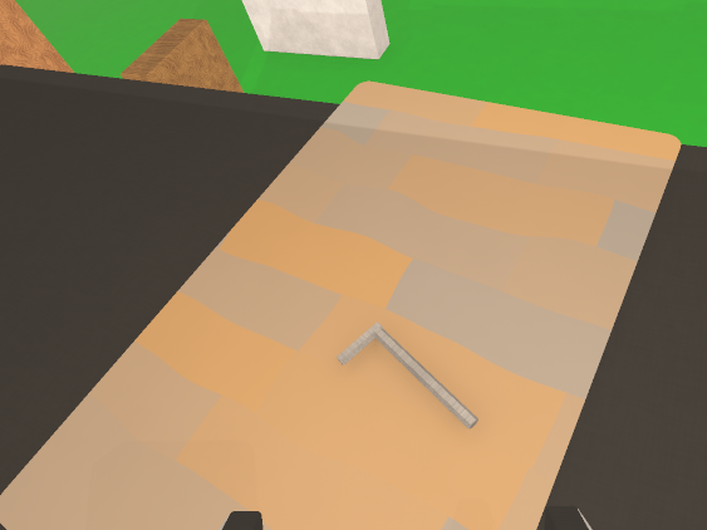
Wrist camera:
sideways + vertical offset from gripper axis to the hex key
(in cm) right: 0.6 cm, then up: 1.5 cm
What's the horizontal offset of the surface at [303, 398] from the tool tip in this view? (in cm) left: 5.5 cm
How much does the wrist need to advance for the fingertips to be even with the hex key? (in cm) 9.9 cm
does the surface at [461, 452] fall within 10 cm of gripper tips yes
